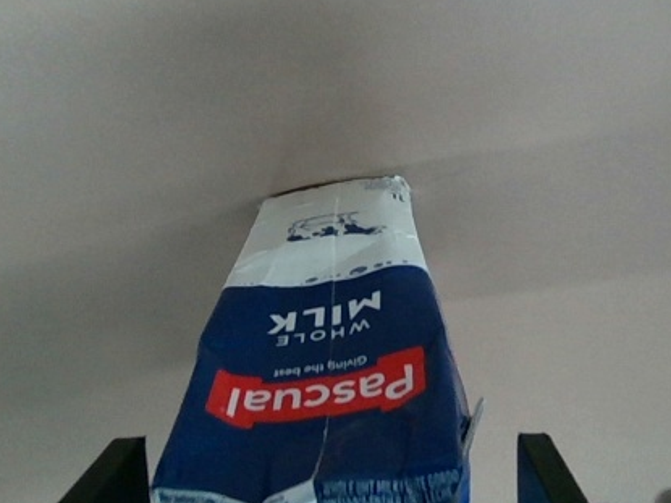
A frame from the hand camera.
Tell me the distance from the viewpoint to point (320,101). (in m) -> 0.293 m
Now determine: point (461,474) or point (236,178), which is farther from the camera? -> point (236,178)
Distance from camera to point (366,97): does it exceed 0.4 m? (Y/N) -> N
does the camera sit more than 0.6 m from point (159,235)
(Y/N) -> N
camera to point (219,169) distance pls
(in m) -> 0.311 m
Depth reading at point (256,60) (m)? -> 0.286 m
